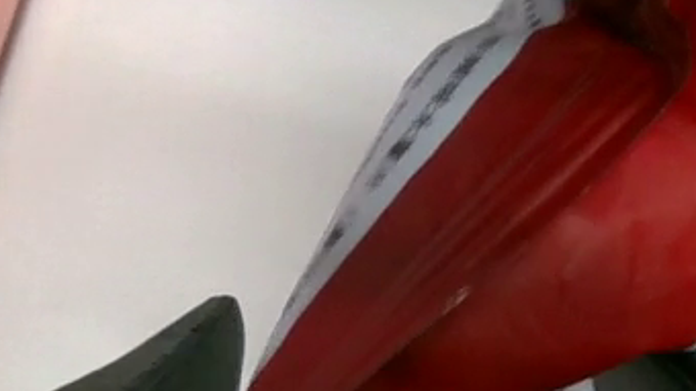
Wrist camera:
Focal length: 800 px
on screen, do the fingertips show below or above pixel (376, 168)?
below

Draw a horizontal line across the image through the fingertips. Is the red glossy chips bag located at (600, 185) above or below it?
above

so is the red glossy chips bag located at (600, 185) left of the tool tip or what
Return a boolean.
false

